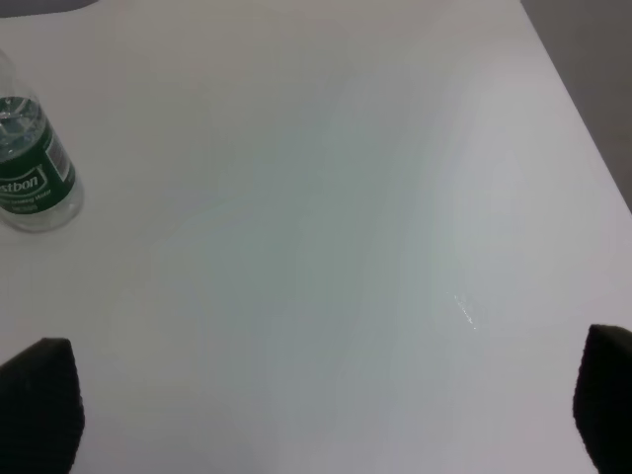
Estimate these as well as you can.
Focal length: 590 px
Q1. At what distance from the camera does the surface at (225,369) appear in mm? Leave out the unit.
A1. 366

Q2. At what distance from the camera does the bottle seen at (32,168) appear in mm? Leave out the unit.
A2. 350

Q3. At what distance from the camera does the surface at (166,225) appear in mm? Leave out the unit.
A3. 428

